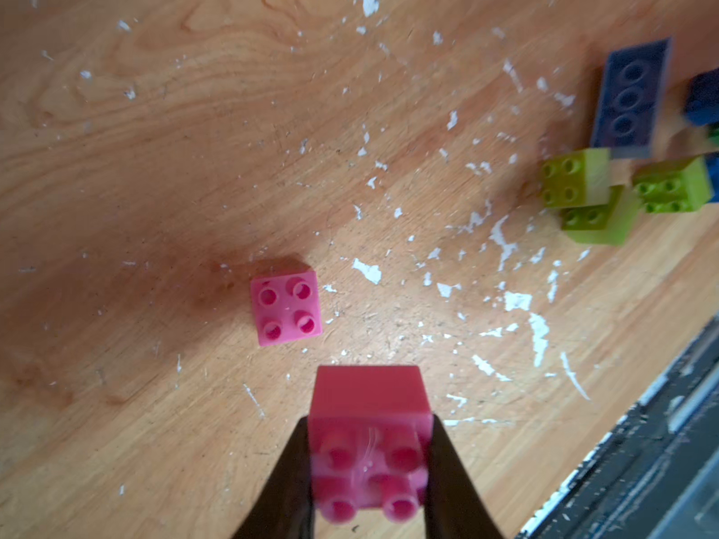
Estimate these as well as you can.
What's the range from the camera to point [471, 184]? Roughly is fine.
190 millimetres
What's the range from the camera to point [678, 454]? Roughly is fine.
274 millimetres
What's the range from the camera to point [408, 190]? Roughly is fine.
180 millimetres
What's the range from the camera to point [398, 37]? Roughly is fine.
168 millimetres
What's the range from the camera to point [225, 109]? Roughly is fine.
151 millimetres
